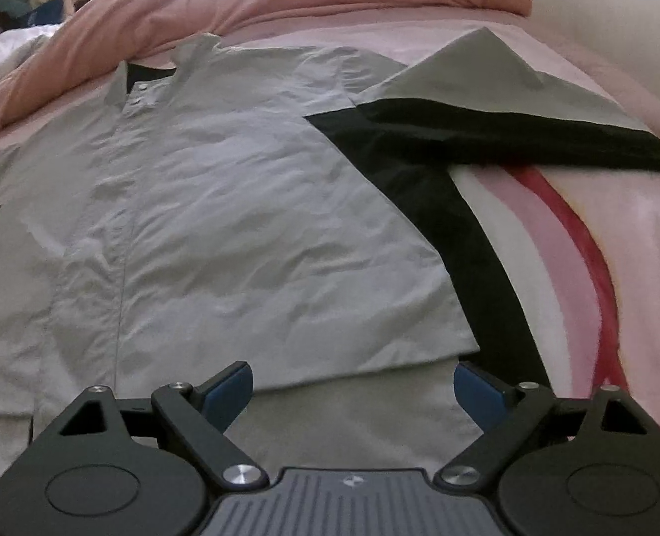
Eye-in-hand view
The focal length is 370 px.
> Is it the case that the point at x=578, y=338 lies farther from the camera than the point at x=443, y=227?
No
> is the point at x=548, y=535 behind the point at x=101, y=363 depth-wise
No
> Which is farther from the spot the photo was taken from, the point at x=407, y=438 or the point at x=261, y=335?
The point at x=261, y=335
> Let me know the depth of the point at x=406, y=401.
167 mm
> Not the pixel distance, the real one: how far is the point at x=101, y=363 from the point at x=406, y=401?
172 mm
